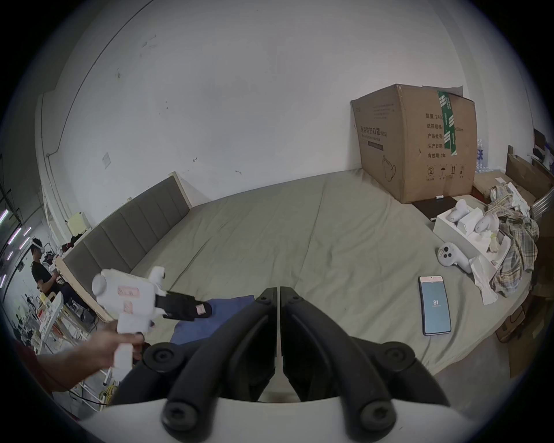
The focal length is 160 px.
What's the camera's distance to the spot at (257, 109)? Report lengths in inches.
approx. 37.5 in
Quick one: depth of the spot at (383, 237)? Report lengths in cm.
approx. 45.7 cm
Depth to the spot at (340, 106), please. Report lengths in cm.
approx. 87.5 cm
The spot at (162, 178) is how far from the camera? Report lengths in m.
approx. 1.302 m
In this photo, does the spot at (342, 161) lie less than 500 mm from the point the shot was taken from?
no
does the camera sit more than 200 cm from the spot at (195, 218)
no
